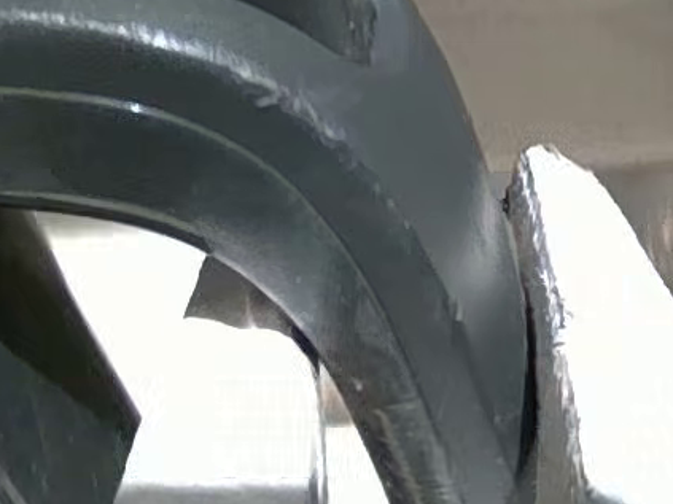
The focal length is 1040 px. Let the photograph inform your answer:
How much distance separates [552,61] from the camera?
46.8 centimetres

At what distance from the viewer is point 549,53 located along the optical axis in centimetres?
47.0

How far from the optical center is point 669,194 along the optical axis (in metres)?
0.465

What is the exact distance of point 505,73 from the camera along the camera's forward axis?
467 millimetres

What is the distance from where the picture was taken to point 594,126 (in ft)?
1.493
